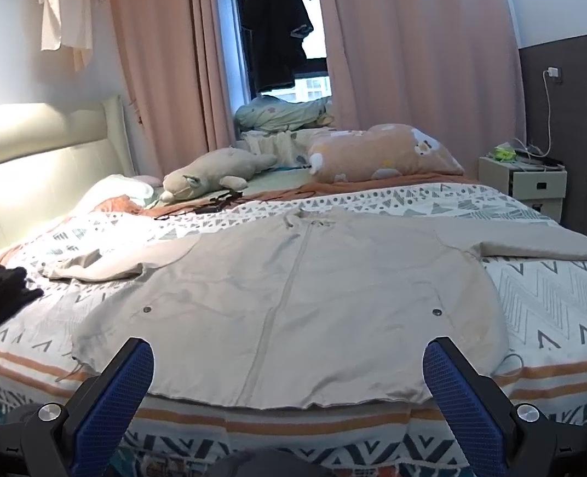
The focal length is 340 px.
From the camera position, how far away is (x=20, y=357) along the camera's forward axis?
404 mm

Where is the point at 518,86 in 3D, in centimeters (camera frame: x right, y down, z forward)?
(142.2, -97.0, 163.2)

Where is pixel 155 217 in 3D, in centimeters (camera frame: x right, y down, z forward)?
(-55.1, -8.5, 127.7)

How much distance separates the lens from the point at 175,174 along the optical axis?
152.1cm

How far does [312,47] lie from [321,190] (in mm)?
1884

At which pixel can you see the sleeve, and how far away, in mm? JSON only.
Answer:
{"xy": [551, 247], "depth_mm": 567}

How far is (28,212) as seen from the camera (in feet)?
3.555

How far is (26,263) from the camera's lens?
0.778m

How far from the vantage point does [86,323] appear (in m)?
0.464

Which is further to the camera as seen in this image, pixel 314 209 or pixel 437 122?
pixel 437 122

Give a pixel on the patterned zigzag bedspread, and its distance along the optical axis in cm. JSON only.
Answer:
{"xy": [573, 308], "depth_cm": 38.9}

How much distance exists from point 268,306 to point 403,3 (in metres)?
1.938

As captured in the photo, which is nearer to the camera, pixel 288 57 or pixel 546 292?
pixel 546 292

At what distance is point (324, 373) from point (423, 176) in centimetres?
111.7

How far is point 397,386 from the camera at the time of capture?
0.315 meters

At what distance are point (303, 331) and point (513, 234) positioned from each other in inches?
22.01

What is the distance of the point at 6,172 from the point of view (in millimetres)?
992

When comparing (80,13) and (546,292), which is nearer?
(546,292)

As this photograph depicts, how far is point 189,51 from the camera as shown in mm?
1712
